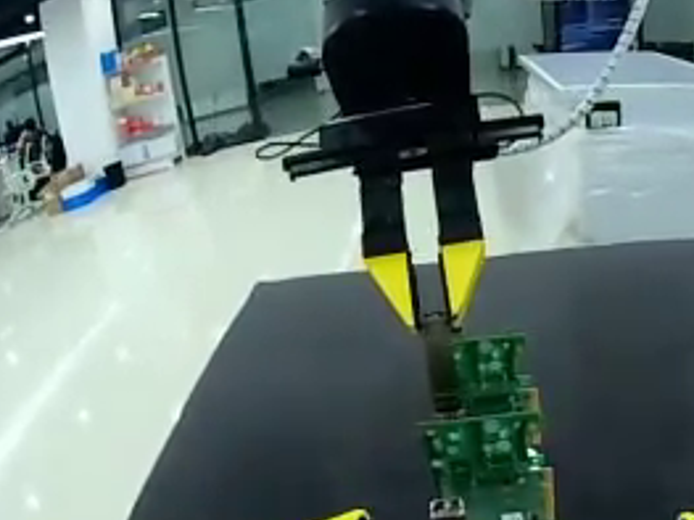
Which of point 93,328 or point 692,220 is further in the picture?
point 93,328

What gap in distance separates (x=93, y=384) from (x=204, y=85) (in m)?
4.336

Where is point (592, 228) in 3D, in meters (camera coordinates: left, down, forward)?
(-1.074, -0.153, 2.288)

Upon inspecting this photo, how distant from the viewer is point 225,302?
9.108 ft

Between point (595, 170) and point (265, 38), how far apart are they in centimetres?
445.9

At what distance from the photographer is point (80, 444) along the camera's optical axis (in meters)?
1.975

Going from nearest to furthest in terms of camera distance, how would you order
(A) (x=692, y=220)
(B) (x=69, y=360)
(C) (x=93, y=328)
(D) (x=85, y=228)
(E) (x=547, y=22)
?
(A) (x=692, y=220)
(B) (x=69, y=360)
(C) (x=93, y=328)
(E) (x=547, y=22)
(D) (x=85, y=228)

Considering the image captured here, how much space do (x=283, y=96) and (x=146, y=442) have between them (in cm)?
452.6

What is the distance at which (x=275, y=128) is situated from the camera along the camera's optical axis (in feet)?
19.255

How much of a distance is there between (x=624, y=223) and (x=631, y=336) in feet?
6.456

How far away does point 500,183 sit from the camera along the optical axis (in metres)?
3.438

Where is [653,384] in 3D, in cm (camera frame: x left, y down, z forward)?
(-29.0, 11.9, 46.4)

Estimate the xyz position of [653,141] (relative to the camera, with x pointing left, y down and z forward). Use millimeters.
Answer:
(-1285, -550, 2109)

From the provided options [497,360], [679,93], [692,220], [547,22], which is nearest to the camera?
[497,360]

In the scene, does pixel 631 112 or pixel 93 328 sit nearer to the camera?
pixel 631 112

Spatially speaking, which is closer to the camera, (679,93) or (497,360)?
(497,360)

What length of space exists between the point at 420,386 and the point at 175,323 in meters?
2.342

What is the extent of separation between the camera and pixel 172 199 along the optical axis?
16.320 ft

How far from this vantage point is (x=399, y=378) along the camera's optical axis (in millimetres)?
576

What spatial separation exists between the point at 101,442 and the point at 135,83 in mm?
4928

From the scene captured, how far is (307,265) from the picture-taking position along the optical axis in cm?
293.2

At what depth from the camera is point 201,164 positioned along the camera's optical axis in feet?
19.784

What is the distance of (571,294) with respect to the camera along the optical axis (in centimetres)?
64.9
